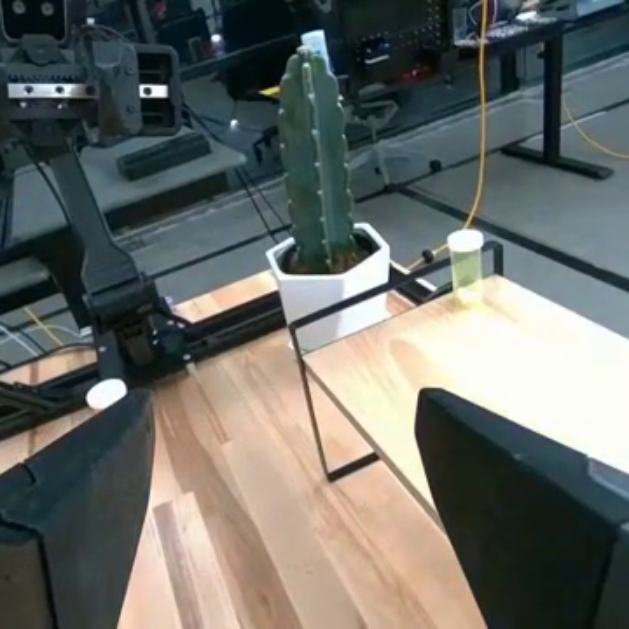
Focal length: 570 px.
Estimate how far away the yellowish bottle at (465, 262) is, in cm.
47.8
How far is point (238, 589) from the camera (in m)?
0.471
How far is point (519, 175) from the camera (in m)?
2.941
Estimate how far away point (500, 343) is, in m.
0.424
